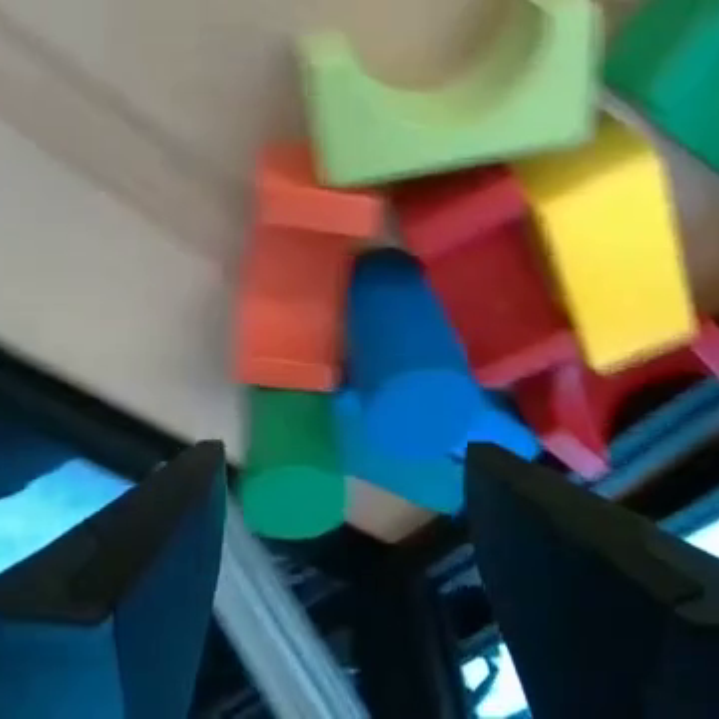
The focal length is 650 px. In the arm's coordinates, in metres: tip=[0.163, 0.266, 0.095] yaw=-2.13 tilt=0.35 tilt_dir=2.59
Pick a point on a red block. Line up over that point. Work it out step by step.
Red block: pixel (568, 398)
Going straight down, the gripper lands at: (332, 243)
Offset right in the image ≈ 0.078 m
Offset up in the image ≈ -0.059 m
Image right, in the arm's axes = (cos(yaw), sin(yaw)) = (cos(-2.13), sin(-2.13)) = (-0.531, -0.848)
Image up, in the arm's axes = (-sin(yaw), cos(yaw)) = (0.848, -0.531)
Move = offset right × image right + offset up × image up = 0.078 × (-0.531, -0.848) + (-0.059) × (0.848, -0.531) = (-0.091, -0.035) m
Goal = tip + move = (0.163, 0.266) + (-0.091, -0.035) = (0.072, 0.231) m
Distance to move = √((-0.091)² + (-0.035)²) = 0.097 m
Lined up to begin with (within 0.02 m)? 0.097 ≥ 0.02, so no
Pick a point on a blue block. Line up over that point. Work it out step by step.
Blue block: pixel (408, 372)
Going straight down, the gripper lands at: (332, 243)
Offset right in the image ≈ 0.022 m
Offset up in the image ≈ -0.033 m
Image right, in the arm's axes = (cos(yaw), sin(yaw)) = (cos(-2.13), sin(-2.13)) = (-0.531, -0.848)
Image up, in the arm's axes = (-sin(yaw), cos(yaw)) = (0.848, -0.531)
Move = offset right × image right + offset up × image up = 0.022 × (-0.531, -0.848) + (-0.033) × (0.848, -0.531) = (-0.040, -0.001) m
Goal = tip + move = (0.163, 0.266) + (-0.040, -0.001) = (0.123, 0.265) m
Distance to move = √((-0.040)² + (-0.001)²) = 0.040 m
Lined up to begin with (within 0.02 m)? 0.040 ≥ 0.02, so no
